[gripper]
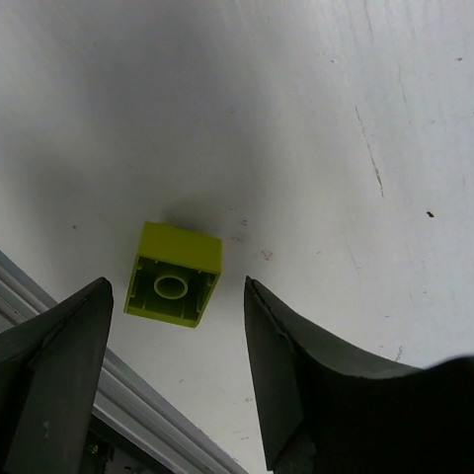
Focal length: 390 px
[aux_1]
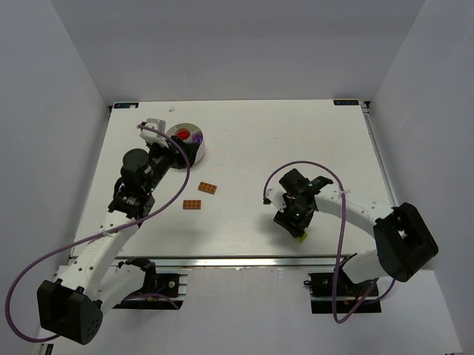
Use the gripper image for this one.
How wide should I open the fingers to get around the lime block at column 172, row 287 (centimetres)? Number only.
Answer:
3.1
